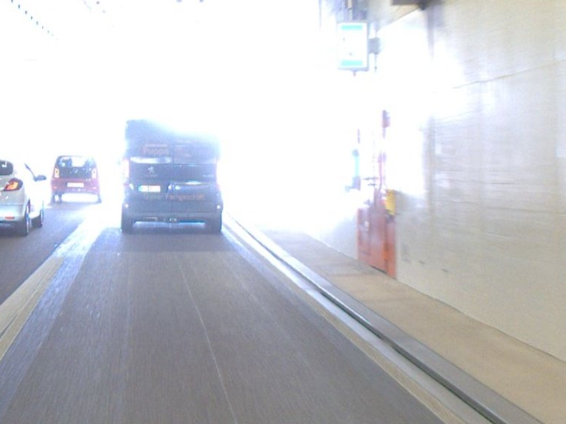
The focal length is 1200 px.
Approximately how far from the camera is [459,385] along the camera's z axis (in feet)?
27.5

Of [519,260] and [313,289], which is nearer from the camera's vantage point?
[519,260]

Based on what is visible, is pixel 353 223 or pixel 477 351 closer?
pixel 477 351

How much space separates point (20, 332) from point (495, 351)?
3.93 m

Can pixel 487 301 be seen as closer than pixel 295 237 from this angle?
Yes

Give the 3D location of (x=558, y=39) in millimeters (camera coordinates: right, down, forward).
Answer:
(2054, -1238, 9138)

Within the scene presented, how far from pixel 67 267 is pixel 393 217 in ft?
14.2

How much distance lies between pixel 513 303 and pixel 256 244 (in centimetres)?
1000

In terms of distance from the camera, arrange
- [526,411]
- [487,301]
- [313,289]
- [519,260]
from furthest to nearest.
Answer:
[313,289], [487,301], [519,260], [526,411]

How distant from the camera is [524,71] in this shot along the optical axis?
10.00 m

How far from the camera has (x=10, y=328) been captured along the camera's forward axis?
10360 mm

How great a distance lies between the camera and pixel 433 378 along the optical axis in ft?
27.8

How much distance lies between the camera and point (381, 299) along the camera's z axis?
41.2 ft

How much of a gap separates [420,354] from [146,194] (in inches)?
532

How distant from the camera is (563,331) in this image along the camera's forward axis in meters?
9.33

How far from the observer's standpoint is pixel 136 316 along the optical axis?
1118 centimetres

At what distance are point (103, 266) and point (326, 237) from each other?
578cm

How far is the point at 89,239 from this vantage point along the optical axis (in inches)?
819

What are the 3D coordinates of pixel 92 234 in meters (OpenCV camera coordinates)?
(-3.55, 0.41, 22.20)

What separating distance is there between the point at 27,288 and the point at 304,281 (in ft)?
11.0

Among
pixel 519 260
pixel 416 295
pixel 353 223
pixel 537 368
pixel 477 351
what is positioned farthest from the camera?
pixel 353 223

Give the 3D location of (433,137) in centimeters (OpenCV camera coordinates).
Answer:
(160, -76, 1296)

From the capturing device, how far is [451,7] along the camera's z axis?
1211 centimetres
